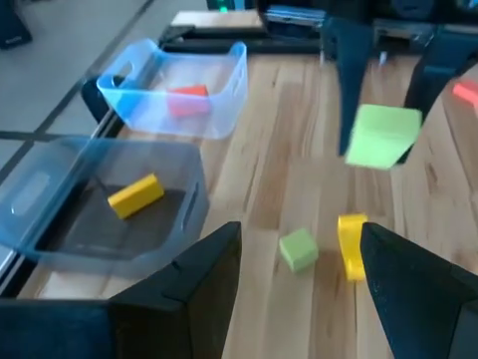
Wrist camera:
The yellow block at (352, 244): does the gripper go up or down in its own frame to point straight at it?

Shift down.

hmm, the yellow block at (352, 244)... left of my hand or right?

The answer is right.

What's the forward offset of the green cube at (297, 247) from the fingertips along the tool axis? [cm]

About 19.3 centimeters, forward only.

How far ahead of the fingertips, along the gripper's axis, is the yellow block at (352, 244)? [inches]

Close to 8.2 inches.

